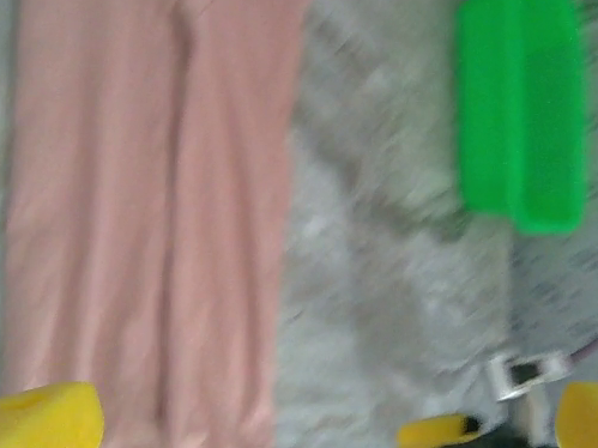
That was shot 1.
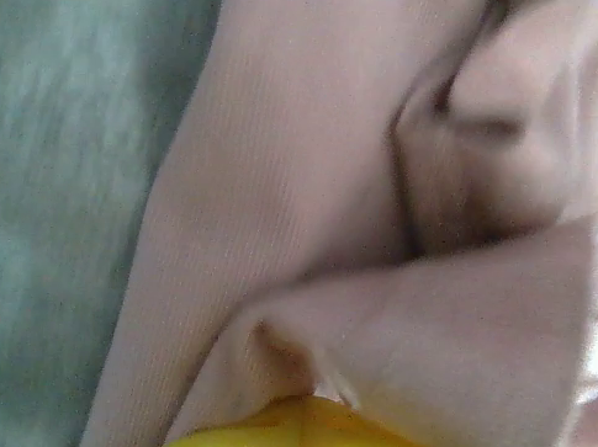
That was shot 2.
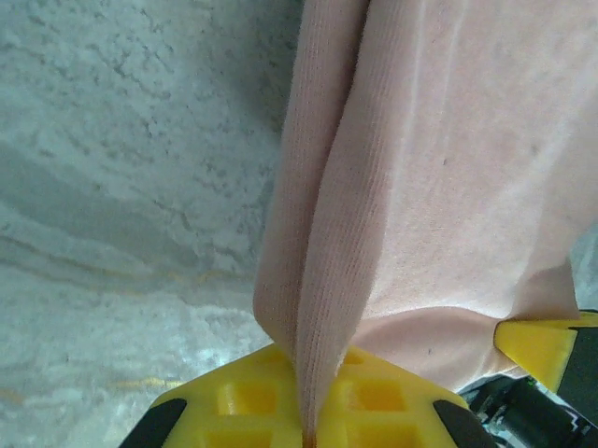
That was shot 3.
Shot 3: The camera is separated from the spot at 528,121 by 15.2 centimeters.
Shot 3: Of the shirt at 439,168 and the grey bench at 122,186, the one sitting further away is the shirt.
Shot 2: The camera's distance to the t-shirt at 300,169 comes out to 7.2 centimeters.
